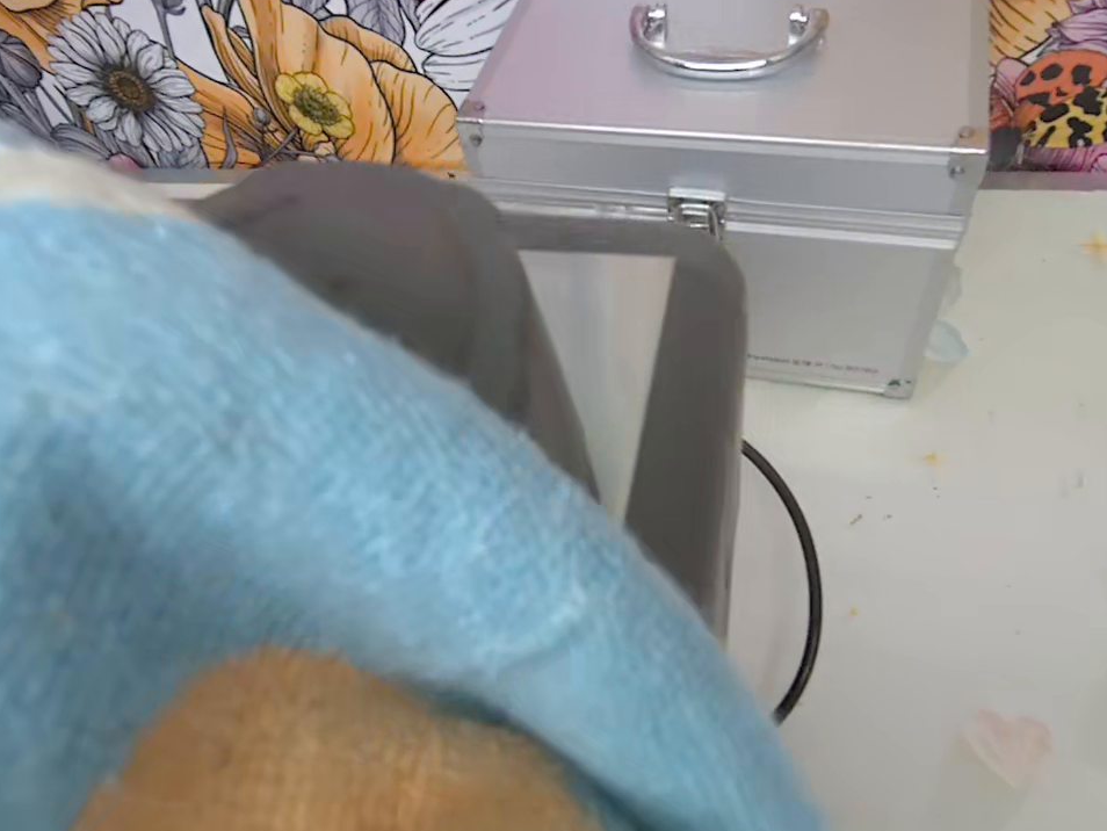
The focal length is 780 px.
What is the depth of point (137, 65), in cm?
63.2
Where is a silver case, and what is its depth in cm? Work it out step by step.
Location: (819, 163)
Endpoints: (474, 175), (979, 175)
Apparent size = 979 - 474 = 505 px
Physical size ≈ 25.1 cm
Depth = focal length * physical size / apparent size = 780 * 25.1 / 505 = 38.8 cm
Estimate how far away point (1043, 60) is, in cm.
51.5
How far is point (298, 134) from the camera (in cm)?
66.1
